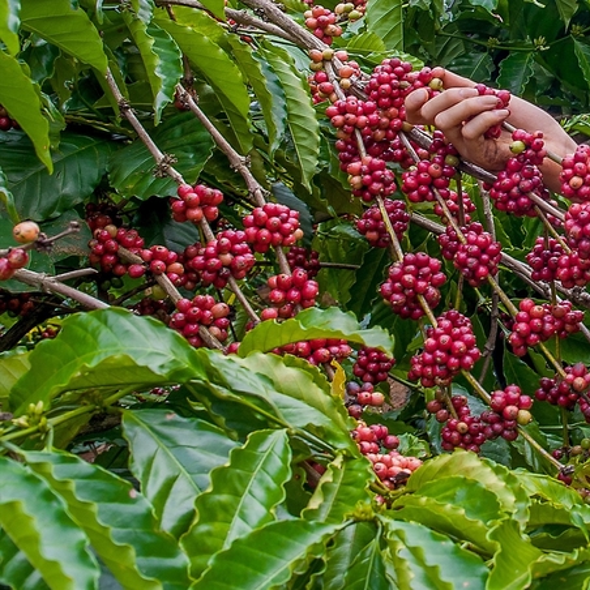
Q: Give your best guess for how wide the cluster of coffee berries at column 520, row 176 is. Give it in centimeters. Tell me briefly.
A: 5.1 cm wide.
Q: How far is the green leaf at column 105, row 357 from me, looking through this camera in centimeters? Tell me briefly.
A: Around 91.0 cm.
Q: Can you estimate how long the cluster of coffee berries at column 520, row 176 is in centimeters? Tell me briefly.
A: Maybe 8.2 cm.
